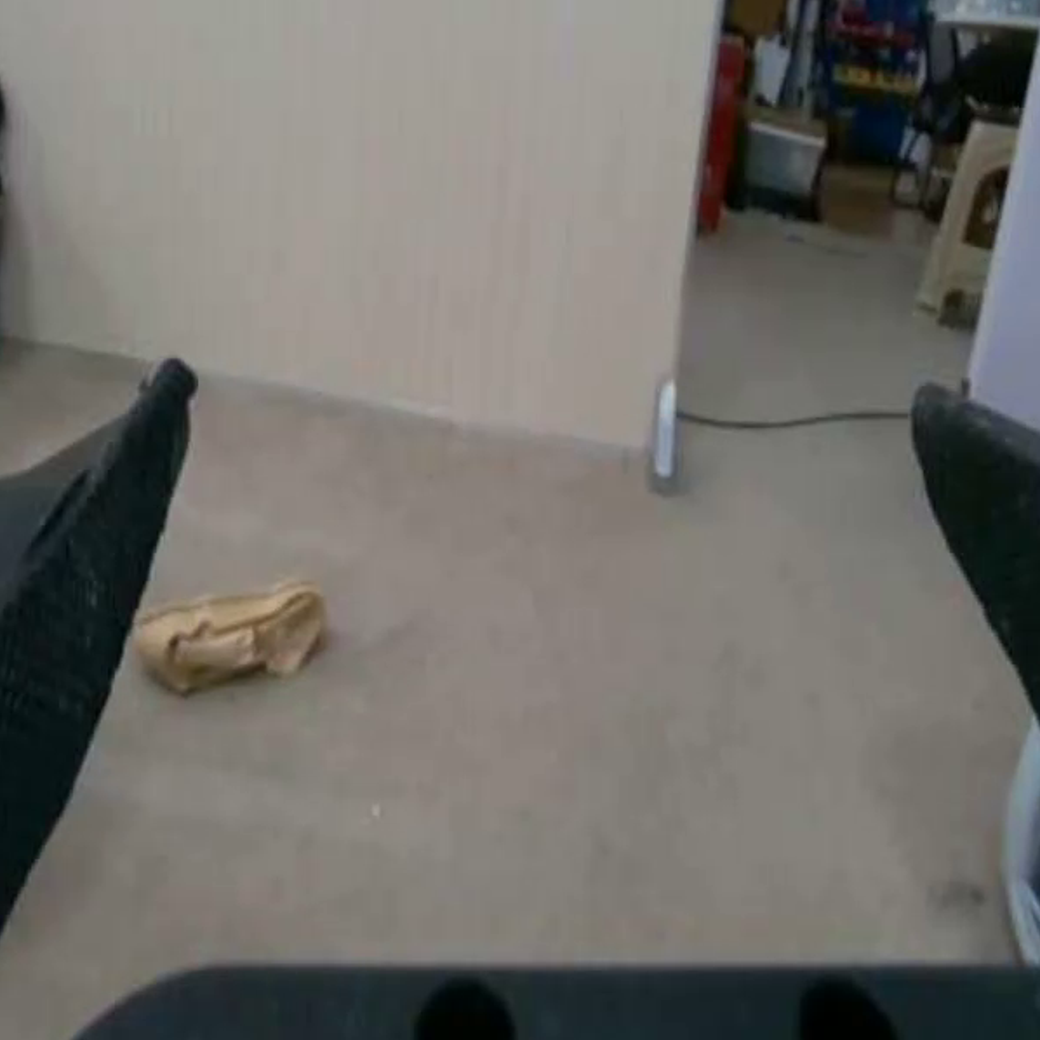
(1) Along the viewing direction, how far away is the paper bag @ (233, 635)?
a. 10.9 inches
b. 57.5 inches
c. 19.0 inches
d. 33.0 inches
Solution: d
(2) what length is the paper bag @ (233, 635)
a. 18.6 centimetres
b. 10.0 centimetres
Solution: a
